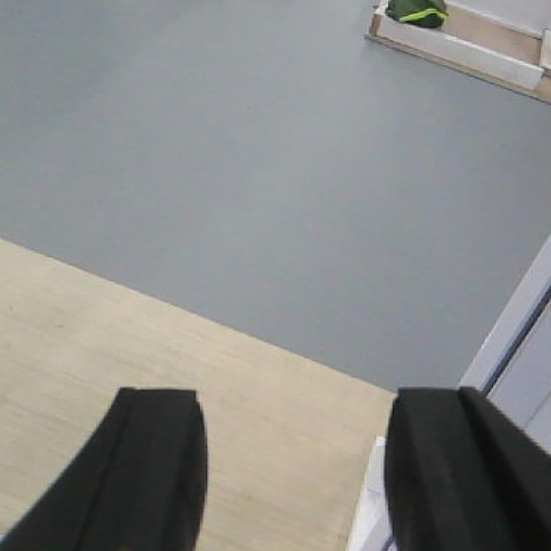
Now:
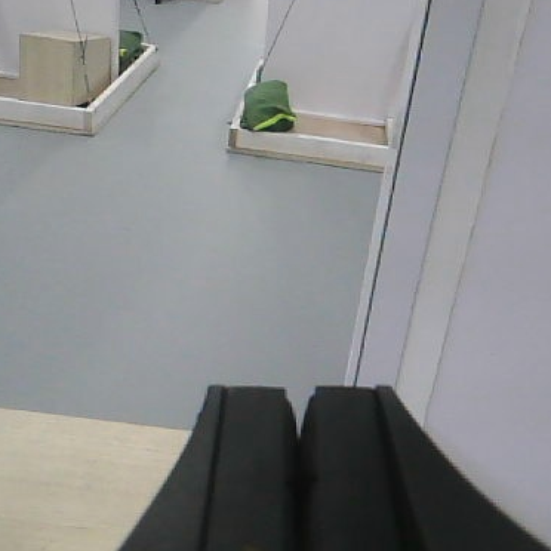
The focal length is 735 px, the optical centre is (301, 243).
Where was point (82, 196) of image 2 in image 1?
[212, 61]
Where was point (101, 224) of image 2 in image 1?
[225, 97]
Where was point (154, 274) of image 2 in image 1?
[266, 165]
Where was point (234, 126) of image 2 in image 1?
[379, 11]
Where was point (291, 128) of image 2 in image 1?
[439, 25]
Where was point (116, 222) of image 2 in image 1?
[239, 99]
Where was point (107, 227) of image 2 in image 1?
[230, 102]
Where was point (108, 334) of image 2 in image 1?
[211, 221]
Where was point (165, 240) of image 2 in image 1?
[283, 129]
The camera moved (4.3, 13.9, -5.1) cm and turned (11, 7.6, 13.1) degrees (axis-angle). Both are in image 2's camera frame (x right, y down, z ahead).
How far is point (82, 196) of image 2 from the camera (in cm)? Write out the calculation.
Match in image 1: (212, 61)
Lens distortion: small
Corrected for the turn = (212, 61) rotated by (-11, -7.6, -13.1) degrees = (92, 238)
Shift in y = 238 - 196 = 42 px
Pixels from centre = 238 - 243 = -5 px
Depth = (focal length * move down - pixels from centre * move ahead) / shift = (735 * 13.9 - (-5) * (-5.1)) / 42 = (10216.5 - 25.5) / 42 = 10191 / 42 = 242.6 cm
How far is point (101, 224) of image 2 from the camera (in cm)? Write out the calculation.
Match in image 1: (225, 97)
Lens distortion: small
Corrected for the turn = (225, 97) rotated by (-11, -7.6, -13.1) degrees = (112, 269)
Shift in y = 269 - 224 = 45 px
Pixels from centre = 269 - 243 = 26 px
Depth = (focal length * move down - pixels from centre * move ahead) / shift = (735 * 13.9 - 26 * (-5.1)) / 45 = (10216.5 - (-132.6)) / 45 = 10349.1 / 45 = 230.0 cm
